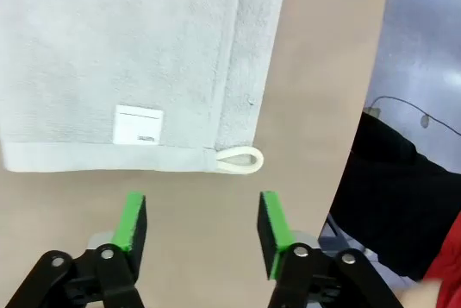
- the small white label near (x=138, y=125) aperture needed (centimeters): 3.2
